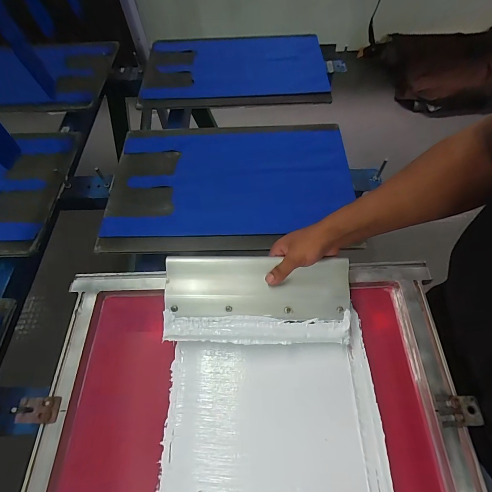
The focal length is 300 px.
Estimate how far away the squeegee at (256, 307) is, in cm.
49.5
